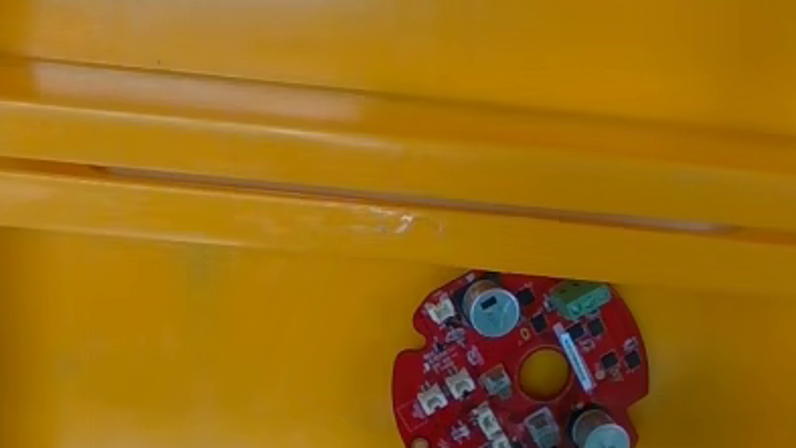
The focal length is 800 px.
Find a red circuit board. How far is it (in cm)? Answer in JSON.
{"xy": [612, 355], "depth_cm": 28.1}
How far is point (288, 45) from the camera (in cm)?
25.5
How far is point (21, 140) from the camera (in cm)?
19.7
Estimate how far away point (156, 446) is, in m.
0.290
